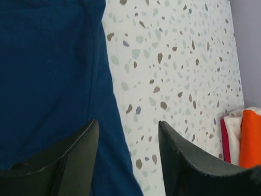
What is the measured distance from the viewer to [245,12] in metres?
0.681

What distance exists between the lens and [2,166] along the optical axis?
0.246 metres

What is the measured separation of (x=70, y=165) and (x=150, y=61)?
0.349 m

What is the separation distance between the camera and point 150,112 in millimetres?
402

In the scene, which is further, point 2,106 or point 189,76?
point 189,76

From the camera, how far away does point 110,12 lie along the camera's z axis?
358 millimetres

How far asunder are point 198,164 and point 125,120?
294mm

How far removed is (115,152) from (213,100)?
1.143 ft

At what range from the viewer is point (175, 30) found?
0.470 m

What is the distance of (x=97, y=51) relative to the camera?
0.327 m

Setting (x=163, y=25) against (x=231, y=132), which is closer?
(x=163, y=25)

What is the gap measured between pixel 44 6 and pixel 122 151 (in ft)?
0.823

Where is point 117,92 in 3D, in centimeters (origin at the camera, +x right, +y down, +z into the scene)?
(-2.2, -0.9, 35.7)

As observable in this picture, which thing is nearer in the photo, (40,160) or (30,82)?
(40,160)

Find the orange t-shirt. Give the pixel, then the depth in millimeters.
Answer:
(259, 141), 535 millimeters

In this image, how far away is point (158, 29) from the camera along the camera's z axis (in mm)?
434

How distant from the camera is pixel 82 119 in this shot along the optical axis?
311 mm

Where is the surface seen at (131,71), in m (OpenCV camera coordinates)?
(0.002, -0.049, 0.379)
